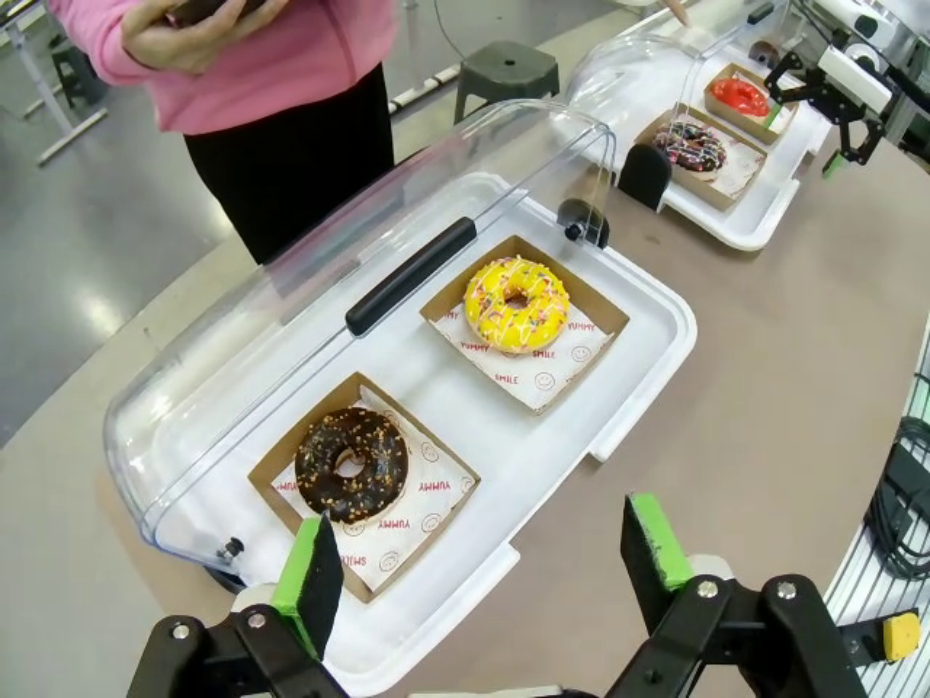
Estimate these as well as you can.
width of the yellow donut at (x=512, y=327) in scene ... 9.1 cm
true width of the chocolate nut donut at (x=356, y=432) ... 9.3 cm
